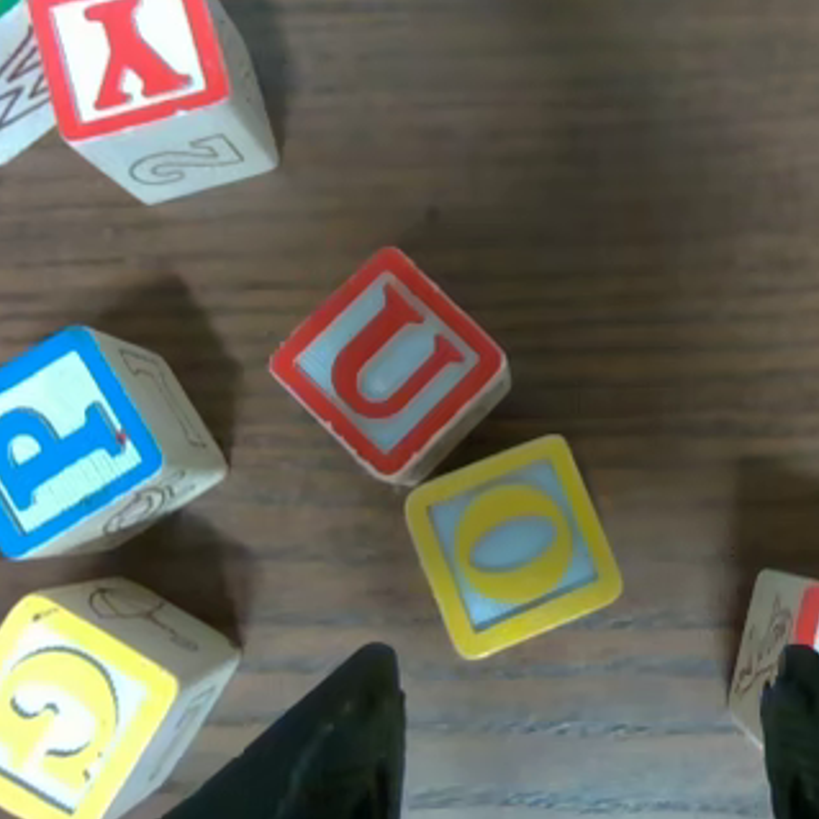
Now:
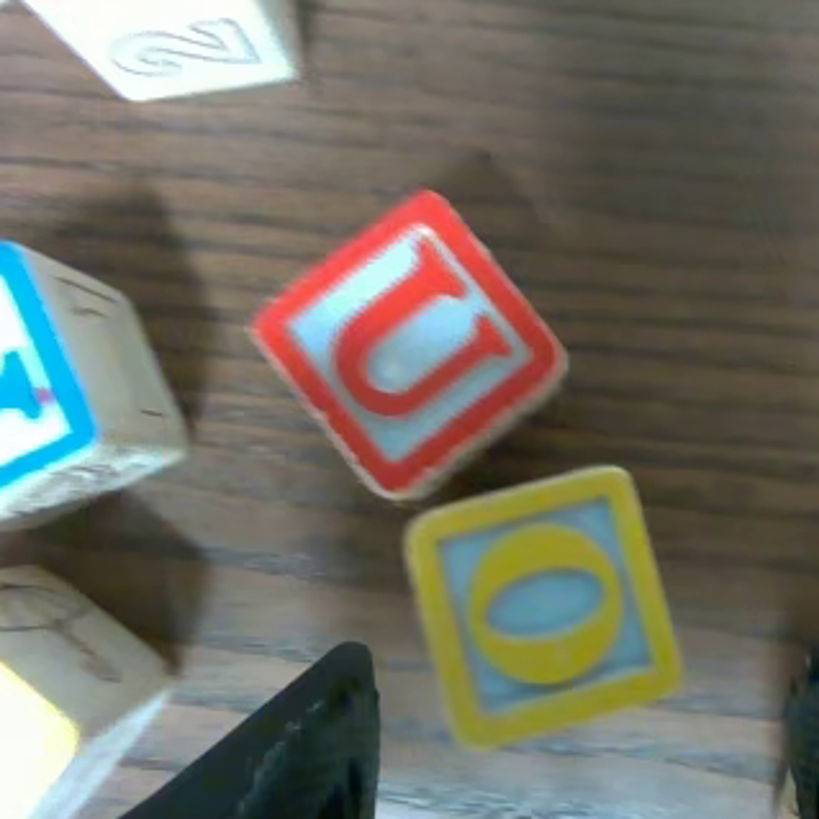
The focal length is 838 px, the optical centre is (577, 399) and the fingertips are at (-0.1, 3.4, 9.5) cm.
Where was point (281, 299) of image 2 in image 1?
[286, 342]
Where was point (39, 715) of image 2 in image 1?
[146, 670]
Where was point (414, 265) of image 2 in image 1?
[384, 304]
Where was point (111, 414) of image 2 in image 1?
[170, 445]
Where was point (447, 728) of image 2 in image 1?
[451, 644]
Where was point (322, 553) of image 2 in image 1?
[342, 540]
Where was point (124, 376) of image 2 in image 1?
[174, 417]
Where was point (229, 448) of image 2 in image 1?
[259, 467]
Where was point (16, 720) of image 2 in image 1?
[131, 677]
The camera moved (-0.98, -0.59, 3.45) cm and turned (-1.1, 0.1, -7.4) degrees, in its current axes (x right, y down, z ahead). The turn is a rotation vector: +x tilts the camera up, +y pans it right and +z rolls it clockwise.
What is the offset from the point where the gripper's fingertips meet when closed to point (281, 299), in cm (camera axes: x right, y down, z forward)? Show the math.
Same point in image 1: (286, 342)
Lens distortion: small
With the camera's turn undone = (286, 342) rotated by (1.1, -0.1, 7.4) degrees = (295, 289)
Shift in x = 295 − 281 = 14 px
Pixels from centre = 295 − 577 = -282 px
Depth = (focal length × move right − pixels from centre × move ahead) ÷ shift = (838 × (-0.98) − (-282) × 3.45) ÷ 14 = (-821.24 − (-972.9)) ÷ 14 = 151.66 ÷ 14 = 10.8 cm
Right of the camera = (x − centre x) × depth ÷ focal length = (281 − 577) × 10.8 ÷ 838 = -3.8 cm
Down from the camera = (y − centre y) × depth ÷ focal length = (299 − 399) × 10.8 ÷ 838 = -1.3 cm
From the fingertips = (right, down, depth) − fingertips = (-3.8, -1.3, 10.8) − (-0.1, 3.4, 9.5) = (-3.7, -4.7, 1.3) cm
If I closed now, would that point be between the fingertips? no
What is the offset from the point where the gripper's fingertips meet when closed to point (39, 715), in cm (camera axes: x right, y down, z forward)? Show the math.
Same point in image 1: (146, 670)
Lens distortion: small
With the camera's turn undone = (146, 670) rotated by (1.1, -0.1, 7.4) degrees = (116, 595)
Shift in y = 595 − 715 = -120 px
Pixels from centre = 595 − 399 = 196 px
Depth = (focal length × move down − pixels from centre × move ahead) ÷ shift = (838 × (-0.59) − 196 × 3.45) ÷ (-120) = (-494.42 − 676.2) ÷ (-120) = -1170.62 ÷ (-120) = 9.8 cm
Right of the camera = (x − centre x) × depth ÷ focal length = (39 − 577) × 9.8 ÷ 838 = -6.3 cm
Down from the camera = (y − centre y) × depth ÷ focal length = (715 − 399) × 9.8 ÷ 838 = 3.7 cm
From the fingertips = (right, down, depth) − fingertips = (-6.3, 3.7, 9.8) − (-0.1, 3.4, 9.5) = (-6.2, 0.3, 0.3) cm
If I closed now, would that point be between the fingertips? no
